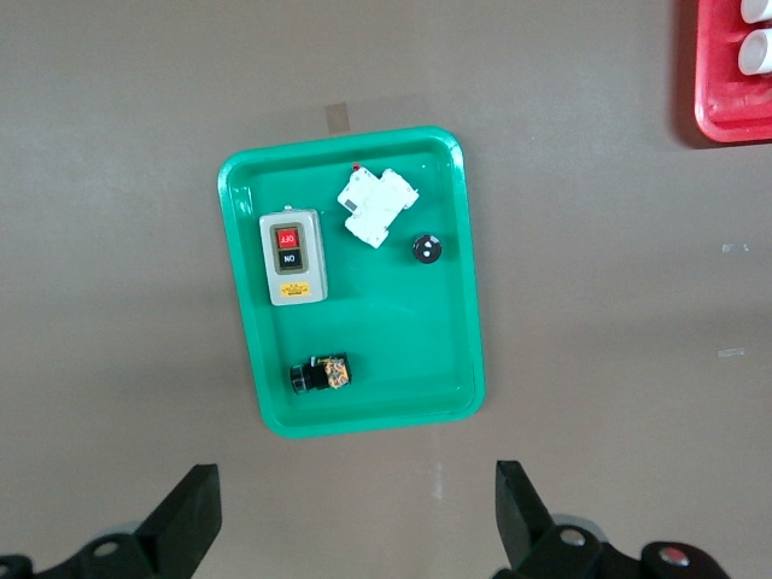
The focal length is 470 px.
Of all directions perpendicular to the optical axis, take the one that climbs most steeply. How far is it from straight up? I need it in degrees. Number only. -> 79
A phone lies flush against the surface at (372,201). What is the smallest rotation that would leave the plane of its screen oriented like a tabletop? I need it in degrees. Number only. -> 3
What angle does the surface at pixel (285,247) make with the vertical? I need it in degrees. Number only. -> 85
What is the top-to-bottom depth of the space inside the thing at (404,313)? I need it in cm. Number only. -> 3.1
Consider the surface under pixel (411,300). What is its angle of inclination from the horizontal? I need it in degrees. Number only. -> 1
